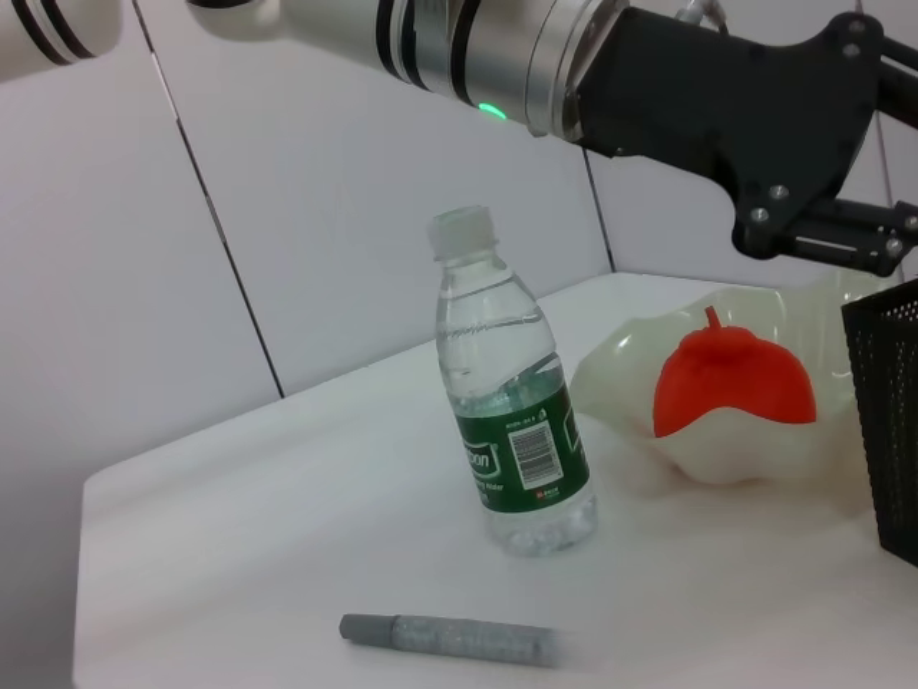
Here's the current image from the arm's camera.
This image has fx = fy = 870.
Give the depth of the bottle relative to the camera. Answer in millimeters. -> 420 millimeters
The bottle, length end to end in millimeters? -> 178 millimeters
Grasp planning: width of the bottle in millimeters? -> 60 millimeters
